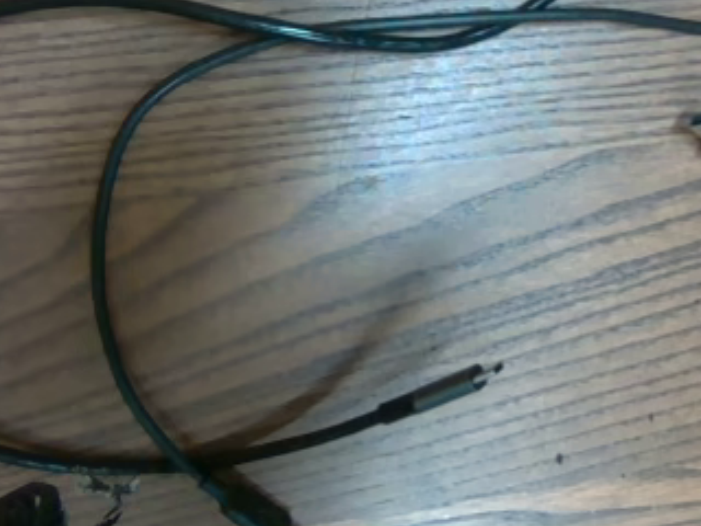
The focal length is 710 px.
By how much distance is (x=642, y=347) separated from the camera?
0.802ft

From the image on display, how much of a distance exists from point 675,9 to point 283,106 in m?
0.133

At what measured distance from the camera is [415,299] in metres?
0.239

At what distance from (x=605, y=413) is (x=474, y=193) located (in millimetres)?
93

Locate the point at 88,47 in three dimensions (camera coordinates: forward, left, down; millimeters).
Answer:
(224, 78, -65)

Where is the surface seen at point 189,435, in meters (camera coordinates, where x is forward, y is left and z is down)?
(0.243, 0.053, 0.058)

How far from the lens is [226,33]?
0.224 metres

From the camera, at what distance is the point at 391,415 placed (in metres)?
0.244

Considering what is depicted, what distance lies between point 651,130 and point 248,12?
137 millimetres

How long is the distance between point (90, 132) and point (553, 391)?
0.571 ft

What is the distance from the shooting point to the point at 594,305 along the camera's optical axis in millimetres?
241

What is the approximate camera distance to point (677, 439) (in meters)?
0.251

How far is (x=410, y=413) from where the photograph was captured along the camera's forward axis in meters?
0.245

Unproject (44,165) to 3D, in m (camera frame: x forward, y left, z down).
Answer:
(0.229, 0.093, -0.030)

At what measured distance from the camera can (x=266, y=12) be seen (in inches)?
8.80

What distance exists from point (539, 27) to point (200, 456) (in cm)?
18.1

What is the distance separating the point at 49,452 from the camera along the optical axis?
243mm

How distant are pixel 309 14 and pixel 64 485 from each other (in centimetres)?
17.3

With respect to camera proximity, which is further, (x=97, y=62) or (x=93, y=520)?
(x=93, y=520)

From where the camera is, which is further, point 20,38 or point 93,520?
point 93,520
